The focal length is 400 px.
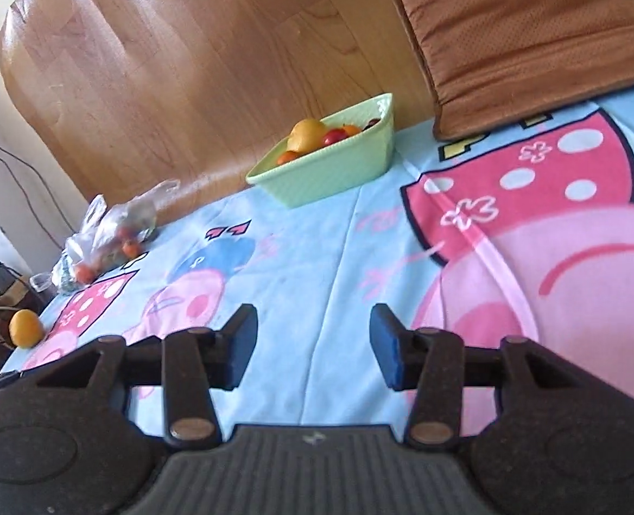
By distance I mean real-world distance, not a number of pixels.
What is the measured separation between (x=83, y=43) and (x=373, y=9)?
1.593ft

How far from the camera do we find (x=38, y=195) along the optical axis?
31.24 inches

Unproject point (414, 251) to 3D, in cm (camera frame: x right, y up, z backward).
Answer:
(6.7, 0.3, -27.2)

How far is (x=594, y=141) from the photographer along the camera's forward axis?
250 millimetres

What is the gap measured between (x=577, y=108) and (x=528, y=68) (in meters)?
0.14

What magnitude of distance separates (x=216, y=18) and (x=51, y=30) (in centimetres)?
34.8

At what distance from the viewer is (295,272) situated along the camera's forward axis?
1.095ft

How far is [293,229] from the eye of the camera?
0.40 meters

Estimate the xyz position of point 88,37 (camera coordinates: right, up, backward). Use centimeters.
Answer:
(-38.7, 35.9, -52.5)

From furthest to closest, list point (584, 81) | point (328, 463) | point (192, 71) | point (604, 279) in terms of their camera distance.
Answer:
point (192, 71) → point (584, 81) → point (604, 279) → point (328, 463)

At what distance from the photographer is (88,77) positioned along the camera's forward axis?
58.0cm

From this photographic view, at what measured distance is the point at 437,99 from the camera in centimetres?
47.9

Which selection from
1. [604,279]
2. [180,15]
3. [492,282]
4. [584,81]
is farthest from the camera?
[180,15]

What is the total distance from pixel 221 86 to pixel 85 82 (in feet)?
0.93

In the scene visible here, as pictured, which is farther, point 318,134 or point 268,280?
point 318,134

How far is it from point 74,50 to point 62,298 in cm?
45.1

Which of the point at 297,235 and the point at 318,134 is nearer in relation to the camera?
the point at 297,235

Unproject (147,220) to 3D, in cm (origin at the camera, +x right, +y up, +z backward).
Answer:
(-28.9, 5.9, -64.6)

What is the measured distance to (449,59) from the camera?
1.452 feet

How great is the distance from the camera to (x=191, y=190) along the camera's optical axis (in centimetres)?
67.4

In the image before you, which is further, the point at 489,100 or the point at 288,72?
the point at 288,72

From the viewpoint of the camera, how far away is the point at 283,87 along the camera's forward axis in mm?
538

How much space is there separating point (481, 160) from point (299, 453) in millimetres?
322
